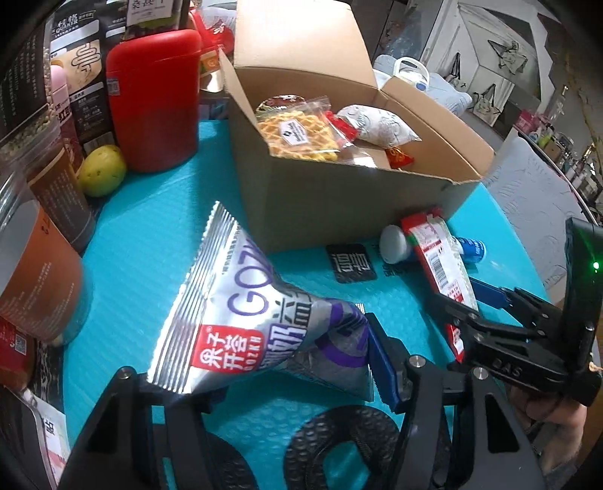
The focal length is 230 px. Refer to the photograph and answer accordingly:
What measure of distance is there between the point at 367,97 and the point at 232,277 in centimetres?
38.0

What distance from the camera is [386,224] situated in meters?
0.188

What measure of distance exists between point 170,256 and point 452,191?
0.240 m

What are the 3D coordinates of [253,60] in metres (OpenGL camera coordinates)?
(-0.061, 0.256, -0.219)

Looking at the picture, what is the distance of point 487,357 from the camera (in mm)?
94

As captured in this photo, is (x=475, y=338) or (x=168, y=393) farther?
(x=475, y=338)

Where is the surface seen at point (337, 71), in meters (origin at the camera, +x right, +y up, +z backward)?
(0.056, 0.274, -0.263)

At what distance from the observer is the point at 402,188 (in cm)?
14.6

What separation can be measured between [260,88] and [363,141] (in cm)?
16.1

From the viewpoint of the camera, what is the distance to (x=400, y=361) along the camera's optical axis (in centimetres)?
7.5

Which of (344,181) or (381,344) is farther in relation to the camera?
(344,181)

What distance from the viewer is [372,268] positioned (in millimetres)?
190

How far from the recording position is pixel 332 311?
7.9 centimetres

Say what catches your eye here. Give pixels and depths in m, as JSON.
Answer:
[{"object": "silver-and-purple snack bag", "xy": [245, 320], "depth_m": 0.061}]

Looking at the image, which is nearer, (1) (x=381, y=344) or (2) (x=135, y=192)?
(1) (x=381, y=344)

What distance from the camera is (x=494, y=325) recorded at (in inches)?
4.29

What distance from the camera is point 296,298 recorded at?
0.234 ft

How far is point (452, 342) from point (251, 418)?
166mm
